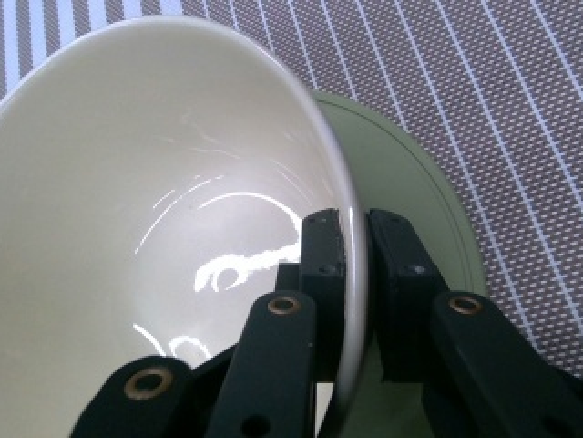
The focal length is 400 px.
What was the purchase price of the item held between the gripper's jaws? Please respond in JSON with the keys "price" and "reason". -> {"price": null, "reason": "The price cannot be determined from the photo."}
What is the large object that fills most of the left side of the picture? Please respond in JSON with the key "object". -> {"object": "bowl"}
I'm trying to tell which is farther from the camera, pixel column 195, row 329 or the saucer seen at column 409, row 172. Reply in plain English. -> Pixel column 195, row 329 sits farther back.
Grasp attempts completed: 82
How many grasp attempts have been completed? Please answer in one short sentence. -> A total of 82 grasp attempts have been completed.
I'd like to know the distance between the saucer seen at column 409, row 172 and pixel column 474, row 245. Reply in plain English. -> About 3.1 cm, straight-line.
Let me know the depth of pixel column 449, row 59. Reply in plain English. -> Maybe 13.3 cm.
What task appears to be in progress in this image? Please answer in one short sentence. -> The gripper appears to be grasping a bowl by its rim, either to pick it up or to put it down.
